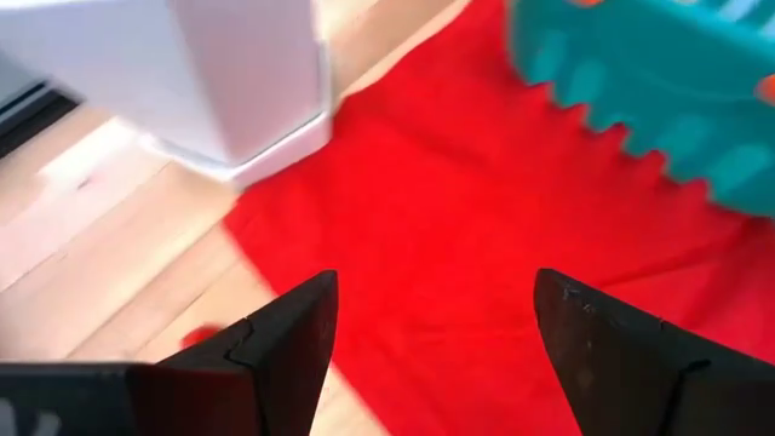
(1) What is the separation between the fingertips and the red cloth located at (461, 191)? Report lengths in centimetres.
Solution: 13.3
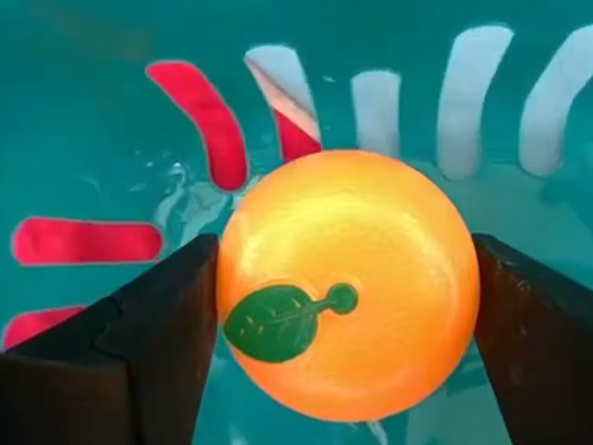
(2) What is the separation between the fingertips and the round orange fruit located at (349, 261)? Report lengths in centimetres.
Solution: 2.1
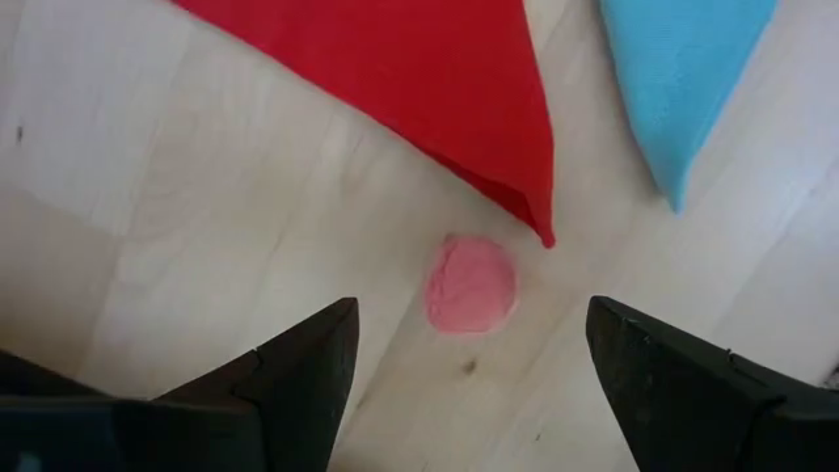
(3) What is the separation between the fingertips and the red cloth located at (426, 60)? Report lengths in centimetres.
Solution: 6.9
